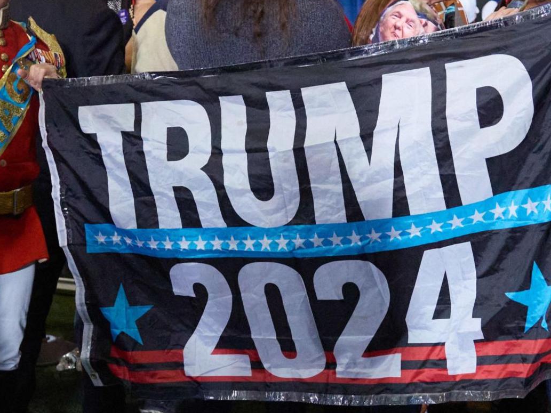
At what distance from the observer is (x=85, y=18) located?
10.6 feet

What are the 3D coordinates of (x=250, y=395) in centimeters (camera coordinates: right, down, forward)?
(-7, 53, 285)

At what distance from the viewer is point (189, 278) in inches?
114

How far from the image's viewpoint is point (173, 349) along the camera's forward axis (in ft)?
9.59

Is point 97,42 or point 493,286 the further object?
point 97,42

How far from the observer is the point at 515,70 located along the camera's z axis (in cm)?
250

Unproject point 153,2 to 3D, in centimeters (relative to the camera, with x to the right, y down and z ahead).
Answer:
(-51, -85, 417)

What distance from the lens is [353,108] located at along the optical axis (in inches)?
105

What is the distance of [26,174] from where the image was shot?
9.57ft

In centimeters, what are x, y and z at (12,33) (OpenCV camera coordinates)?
(-76, -50, 292)

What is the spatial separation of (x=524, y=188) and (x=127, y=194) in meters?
1.14

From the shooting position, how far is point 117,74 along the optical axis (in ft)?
9.88

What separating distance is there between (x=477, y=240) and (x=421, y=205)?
0.17m

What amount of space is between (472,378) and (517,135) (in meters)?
0.64

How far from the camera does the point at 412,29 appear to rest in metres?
2.78

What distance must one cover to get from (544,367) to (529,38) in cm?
84

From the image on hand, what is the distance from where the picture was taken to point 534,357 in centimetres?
255

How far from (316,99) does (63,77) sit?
84 centimetres

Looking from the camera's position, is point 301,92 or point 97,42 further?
point 97,42

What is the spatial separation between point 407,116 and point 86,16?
119 centimetres
